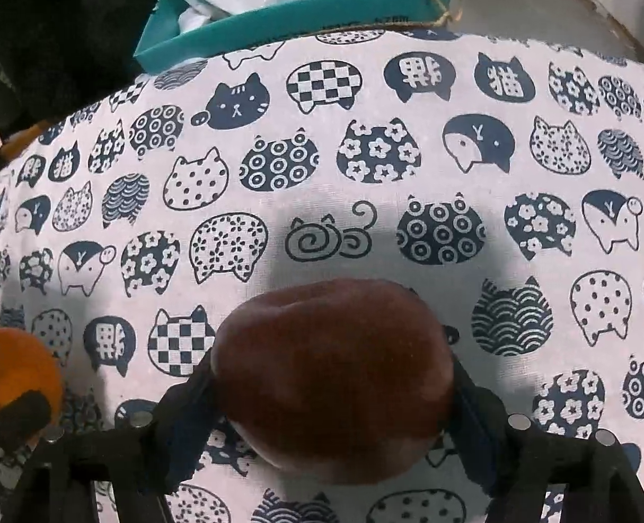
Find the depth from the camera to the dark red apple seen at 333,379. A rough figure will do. about 7 cm
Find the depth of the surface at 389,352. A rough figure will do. about 7 cm
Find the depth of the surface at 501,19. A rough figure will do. about 28 cm
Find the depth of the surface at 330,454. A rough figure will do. about 7 cm
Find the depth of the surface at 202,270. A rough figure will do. about 15 cm
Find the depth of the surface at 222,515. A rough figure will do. about 11 cm
